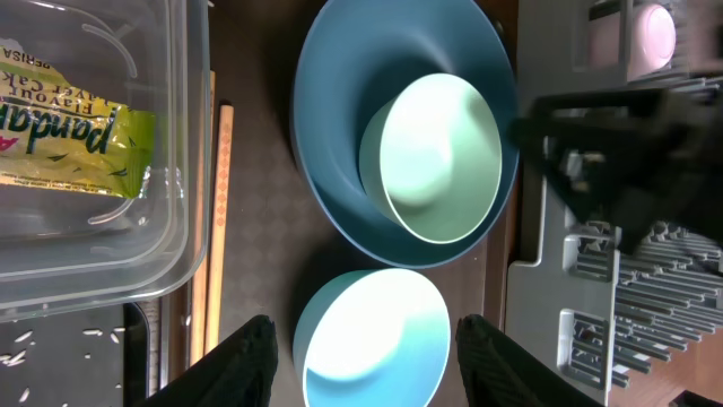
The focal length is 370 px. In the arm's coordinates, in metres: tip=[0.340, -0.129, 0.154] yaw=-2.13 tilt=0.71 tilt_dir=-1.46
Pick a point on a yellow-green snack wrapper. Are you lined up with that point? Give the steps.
Yellow-green snack wrapper: at (76, 139)
Where the gripper would land if lowered vertically: (219, 250)
Gap right in the picture ~ -0.067 m
Gap up in the picture ~ 0.058 m
Picture right, in the arm's axes = (cos(yaw), sin(yaw)) = (cos(-2.13), sin(-2.13)) = (-0.531, -0.848)
Picture up, in the arm's axes = (-sin(yaw), cos(yaw)) = (0.848, -0.531)
Move = gap right * picture right + gap up * picture up = -0.067 * (-0.531, -0.848) + 0.058 * (0.848, -0.531) = (0.085, 0.026) m
Goal = tip + move = (0.340, -0.129) + (0.085, 0.026) = (0.425, -0.103) m
Distance to move = sqrt(0.085**2 + 0.026**2) = 0.089 m
Lined up (within 0.02 m)? 0.089 >= 0.02, so no
